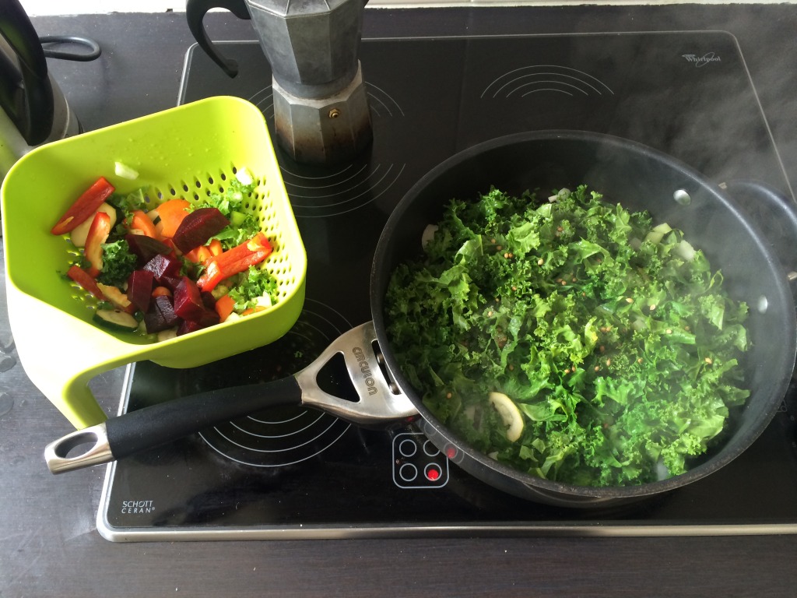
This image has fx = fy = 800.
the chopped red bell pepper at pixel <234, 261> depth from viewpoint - 59.4 cm.
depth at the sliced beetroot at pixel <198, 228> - 59.7 cm.
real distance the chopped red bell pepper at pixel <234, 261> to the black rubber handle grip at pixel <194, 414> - 13.2 cm.
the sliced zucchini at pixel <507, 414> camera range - 55.2 cm.
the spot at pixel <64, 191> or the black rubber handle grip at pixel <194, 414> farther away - The spot at pixel <64, 191>.
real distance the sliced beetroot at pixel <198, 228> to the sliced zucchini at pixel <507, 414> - 26.4 cm.
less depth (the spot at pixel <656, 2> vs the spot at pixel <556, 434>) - The spot at pixel <556, 434>.
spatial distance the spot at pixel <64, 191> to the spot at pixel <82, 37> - 21.9 cm.
